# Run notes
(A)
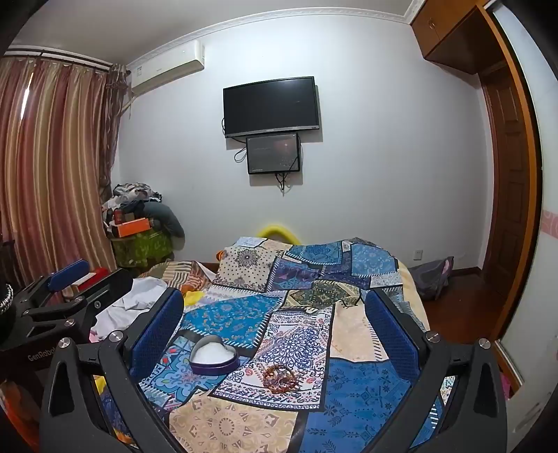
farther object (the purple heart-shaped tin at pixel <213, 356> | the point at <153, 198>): the point at <153, 198>
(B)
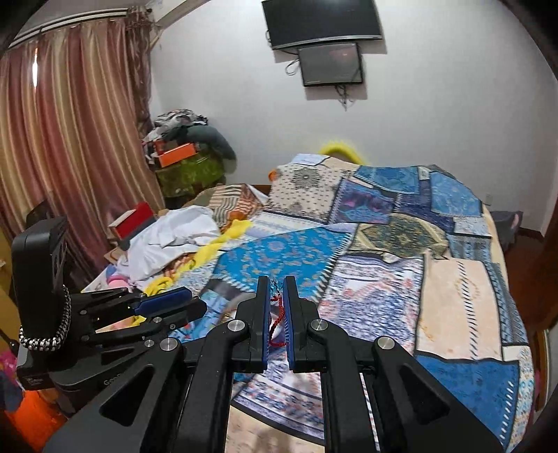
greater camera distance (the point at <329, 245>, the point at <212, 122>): the point at <212, 122>
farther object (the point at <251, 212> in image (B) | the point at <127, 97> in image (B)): the point at <127, 97> in image (B)
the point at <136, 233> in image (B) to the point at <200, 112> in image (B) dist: 125 centimeters
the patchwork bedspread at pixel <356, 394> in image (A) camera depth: 23 centimeters
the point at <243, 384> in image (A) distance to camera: 29 centimeters
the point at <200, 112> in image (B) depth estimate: 166 centimeters
